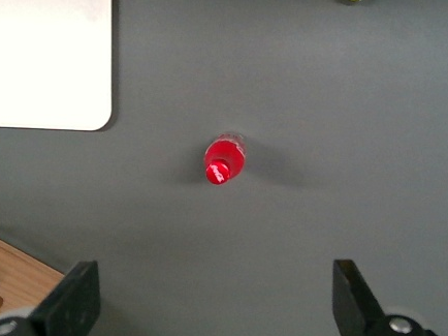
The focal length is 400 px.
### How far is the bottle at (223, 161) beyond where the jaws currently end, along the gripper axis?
Roughly 30.7 centimetres.

